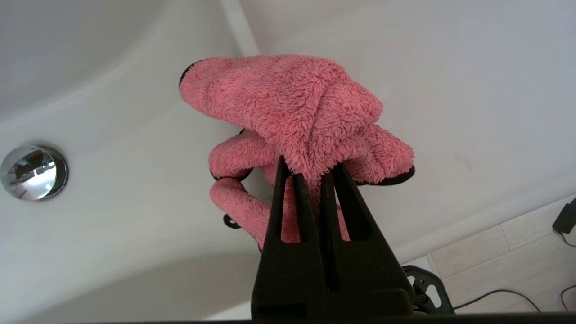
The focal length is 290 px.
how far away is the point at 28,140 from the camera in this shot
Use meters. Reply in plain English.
The point at 28,140 sits 0.359 meters from the camera.

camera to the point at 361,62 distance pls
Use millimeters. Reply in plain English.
From where the picture was taken, the point at 361,62 is about 290 millimeters away.

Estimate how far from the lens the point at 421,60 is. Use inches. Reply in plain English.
Along the camera's viewing axis, the point at 421,60 is 11.4 inches out.

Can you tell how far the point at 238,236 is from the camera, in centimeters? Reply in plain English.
The point at 238,236 is at a depth of 33.2 centimeters.

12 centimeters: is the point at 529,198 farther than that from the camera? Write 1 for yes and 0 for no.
1

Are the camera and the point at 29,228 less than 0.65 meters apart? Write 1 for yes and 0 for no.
1

